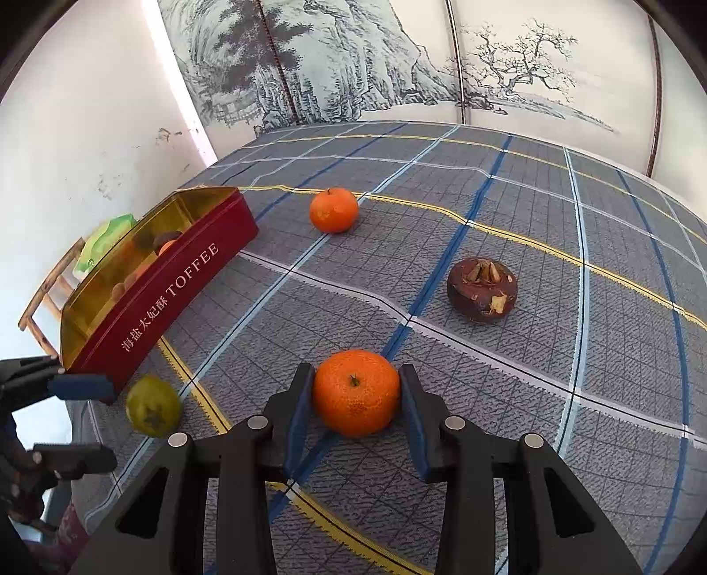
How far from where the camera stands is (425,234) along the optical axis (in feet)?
0.670

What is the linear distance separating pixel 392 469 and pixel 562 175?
1.212ft

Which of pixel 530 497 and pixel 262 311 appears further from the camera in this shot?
pixel 262 311

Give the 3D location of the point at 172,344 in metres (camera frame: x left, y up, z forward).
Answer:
(0.143, -0.035, 0.179)

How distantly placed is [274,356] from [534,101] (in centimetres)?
68.2

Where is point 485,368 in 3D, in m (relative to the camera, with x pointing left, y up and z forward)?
(-0.067, -0.035, 0.124)

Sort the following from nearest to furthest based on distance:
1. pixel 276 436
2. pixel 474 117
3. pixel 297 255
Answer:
1. pixel 276 436
2. pixel 297 255
3. pixel 474 117

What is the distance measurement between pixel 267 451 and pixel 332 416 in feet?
0.118

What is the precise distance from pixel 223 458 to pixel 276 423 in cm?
2.3

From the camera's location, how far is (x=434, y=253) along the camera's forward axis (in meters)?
0.187

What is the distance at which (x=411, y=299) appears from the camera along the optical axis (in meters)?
0.164

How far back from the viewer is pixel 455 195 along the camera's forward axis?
9.31 inches

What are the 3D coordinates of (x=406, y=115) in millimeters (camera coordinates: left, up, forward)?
(-133, 473, 576)

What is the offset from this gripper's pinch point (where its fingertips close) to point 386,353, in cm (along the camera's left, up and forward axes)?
(-1.6, 0.8, 1.4)

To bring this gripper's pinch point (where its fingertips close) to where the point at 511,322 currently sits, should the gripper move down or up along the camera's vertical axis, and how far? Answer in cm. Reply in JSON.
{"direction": "up", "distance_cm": 2.4}

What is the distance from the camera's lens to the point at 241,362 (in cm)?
15.6

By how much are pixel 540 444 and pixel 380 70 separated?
75.6 cm

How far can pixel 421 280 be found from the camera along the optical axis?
0.565ft

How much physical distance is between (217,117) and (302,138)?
60.7 cm

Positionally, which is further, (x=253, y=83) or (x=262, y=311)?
(x=253, y=83)

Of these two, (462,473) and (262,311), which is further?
(262,311)

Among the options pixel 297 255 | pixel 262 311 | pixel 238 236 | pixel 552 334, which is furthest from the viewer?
pixel 238 236

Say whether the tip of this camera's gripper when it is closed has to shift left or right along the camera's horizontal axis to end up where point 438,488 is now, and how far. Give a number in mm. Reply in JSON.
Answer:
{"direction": "right", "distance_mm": 35}

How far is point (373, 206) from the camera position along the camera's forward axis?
0.806 feet

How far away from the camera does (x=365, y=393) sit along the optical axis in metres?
0.100

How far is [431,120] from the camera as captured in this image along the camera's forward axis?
0.558 metres

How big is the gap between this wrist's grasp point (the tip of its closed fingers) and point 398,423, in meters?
0.031
